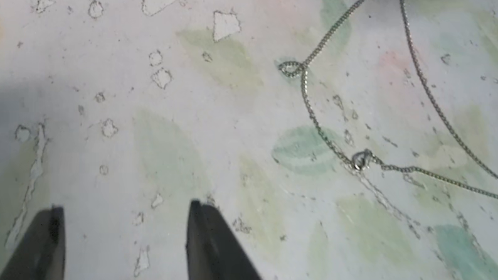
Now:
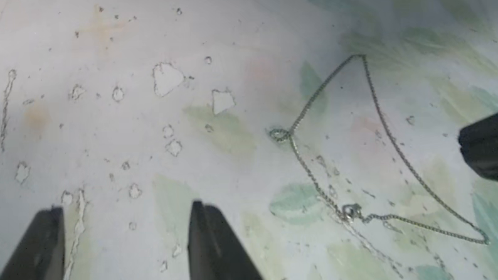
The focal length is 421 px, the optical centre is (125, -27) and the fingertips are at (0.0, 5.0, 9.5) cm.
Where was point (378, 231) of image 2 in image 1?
[397, 185]
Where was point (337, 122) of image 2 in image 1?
[361, 57]
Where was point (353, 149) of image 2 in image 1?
[376, 89]
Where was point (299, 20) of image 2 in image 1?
out of view
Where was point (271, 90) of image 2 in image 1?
[286, 15]
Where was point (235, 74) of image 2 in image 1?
out of view
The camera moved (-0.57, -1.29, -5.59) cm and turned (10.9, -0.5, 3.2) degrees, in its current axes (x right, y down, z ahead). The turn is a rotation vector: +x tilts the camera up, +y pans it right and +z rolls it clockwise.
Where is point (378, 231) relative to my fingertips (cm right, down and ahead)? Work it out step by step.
In image 1: (397, 185)
Lens distortion: small
Corrected for the turn = (397, 185) rotated by (-10.9, 0.5, -3.2) degrees = (452, 281)
Shift in x = 452 - 378 = 74 px
Pixels from centre = 452 - 125 = 327 px
Depth = (focal length · move right - pixels from centre · move ahead) / shift = (421 · (-0.57) - 327 · (-5.59)) / 74 = (-239.97 - (-1827.93)) / 74 = 1587.96 / 74 = 21.5 cm
Right of the camera ≈ 13.0 cm
Down from the camera ≈ 12.3 cm
Offset = (right, down, depth) - fingertips = (13.0, 12.3, 21.5) - (0.0, 5.0, 9.5) = (13.0, 7.3, 12.0) cm
Between the fingers? no
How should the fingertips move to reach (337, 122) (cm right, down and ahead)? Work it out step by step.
In image 1: (361, 57)
Lens distortion: small
Corrected for the turn = (361, 57) rotated by (-10.9, 0.5, -3.2) degrees = (386, 131)
Shift in x = 386 - 337 = 49 px
Pixels from centre = 386 - 125 = 261 px
Depth = (focal length · move right - pixels from centre · move ahead) / shift = (421 · (-0.57) - 261 · (-5.59)) / 49 = (-239.97 - (-1458.99)) / 49 = 1219.02 / 49 = 24.9 cm
Right of the camera ≈ 12.6 cm
Down from the camera ≈ 8.2 cm
Offset = (right, down, depth) - fingertips = (12.6, 8.2, 24.9) - (0.0, 5.0, 9.5) = (12.6, 3.2, 15.4) cm
Between the fingers? no
